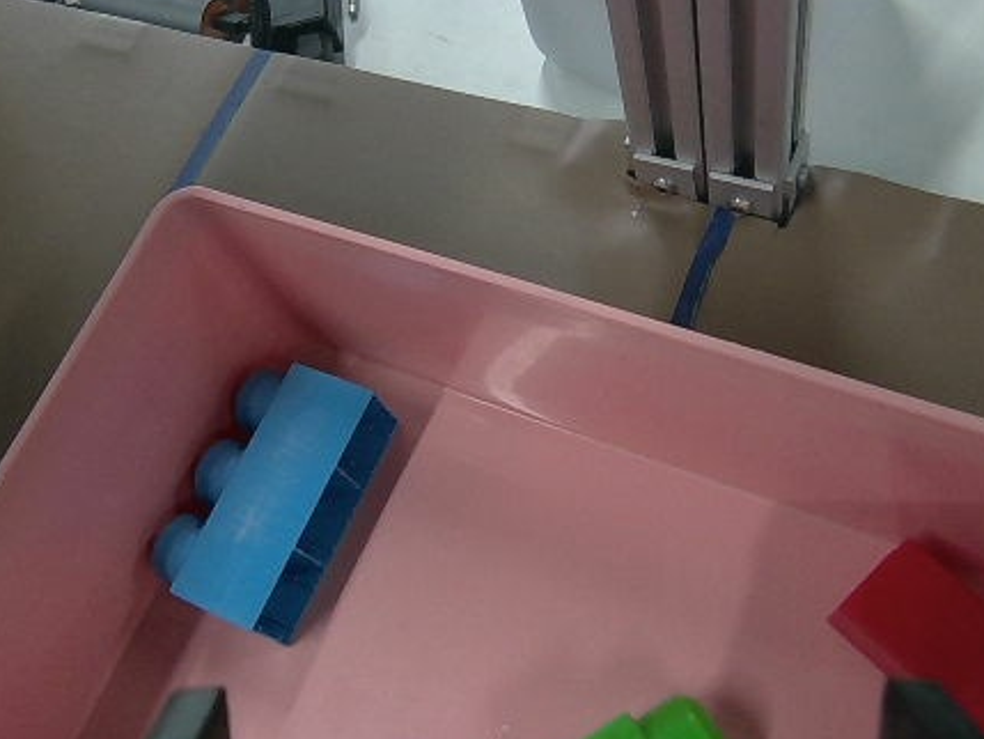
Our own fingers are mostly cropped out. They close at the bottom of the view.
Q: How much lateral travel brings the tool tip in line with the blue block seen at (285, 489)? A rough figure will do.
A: left: 0.08 meters
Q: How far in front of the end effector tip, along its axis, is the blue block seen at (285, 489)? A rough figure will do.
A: approx. 0.22 meters
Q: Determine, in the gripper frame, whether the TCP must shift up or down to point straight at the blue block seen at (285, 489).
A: down
